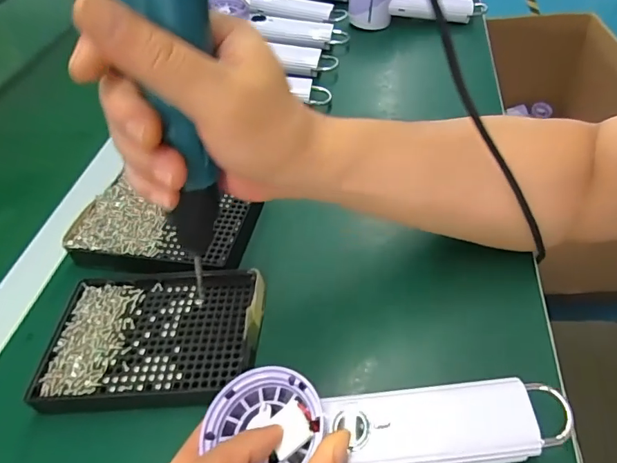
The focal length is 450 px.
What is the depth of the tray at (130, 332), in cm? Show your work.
Edges: (43, 353), (258, 338)
Real size ≈ 15.2 cm
Apparent size = √((258 − 43)² + (353 − 338)²) = 216 px
Depth = focal length × real size / apparent size = 450 × 15.2 / 216 = 31.7 cm
